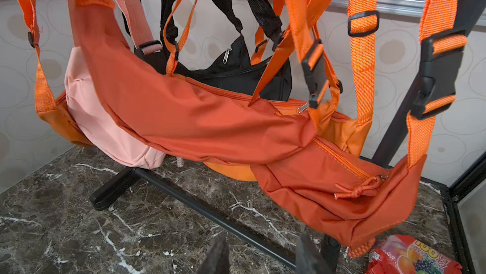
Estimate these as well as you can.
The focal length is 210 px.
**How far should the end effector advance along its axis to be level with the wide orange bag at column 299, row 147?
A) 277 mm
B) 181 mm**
B

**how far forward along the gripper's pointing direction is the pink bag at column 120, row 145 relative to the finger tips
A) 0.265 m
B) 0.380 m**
A

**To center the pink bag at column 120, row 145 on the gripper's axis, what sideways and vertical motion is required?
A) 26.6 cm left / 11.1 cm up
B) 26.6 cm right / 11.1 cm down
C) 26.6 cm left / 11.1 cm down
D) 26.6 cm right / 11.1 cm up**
C

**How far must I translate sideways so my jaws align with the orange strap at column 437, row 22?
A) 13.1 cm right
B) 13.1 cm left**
A

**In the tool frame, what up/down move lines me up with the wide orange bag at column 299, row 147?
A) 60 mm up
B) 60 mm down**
B

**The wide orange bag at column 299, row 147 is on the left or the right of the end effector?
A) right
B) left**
A

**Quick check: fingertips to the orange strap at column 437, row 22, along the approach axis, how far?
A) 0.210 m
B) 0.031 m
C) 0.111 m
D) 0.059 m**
C

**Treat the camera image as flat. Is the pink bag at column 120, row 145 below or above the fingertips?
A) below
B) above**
B

